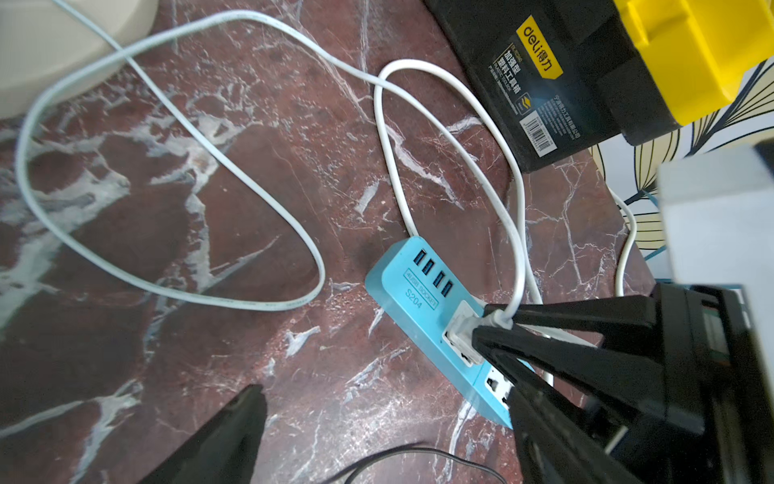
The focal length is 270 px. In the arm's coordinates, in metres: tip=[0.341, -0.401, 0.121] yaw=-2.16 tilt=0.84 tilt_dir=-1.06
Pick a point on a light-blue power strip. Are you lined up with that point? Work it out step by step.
Light-blue power strip: at (412, 284)
Going straight down, the gripper lands at: (317, 357)
Gap right in the picture ≈ 0.057 m
Gap up in the picture ≈ 0.045 m
Picture right, in the arm's axes = (cos(yaw), sin(yaw)) = (cos(-2.16), sin(-2.16)) = (-0.556, -0.831)
Picture up, in the arm's axes = (-sin(yaw), cos(yaw)) = (0.831, -0.556)
Move = gap right × picture right + gap up × picture up = 0.057 × (-0.556, -0.831) + 0.045 × (0.831, -0.556) = (0.006, -0.072) m
Target = tip + move = (0.341, -0.401) + (0.006, -0.072) = (0.347, -0.473) m
Distance to move = √(0.006² + (-0.072)²) = 0.072 m
Lined up (within 0.02 m)? 0.072 ≥ 0.02, so no
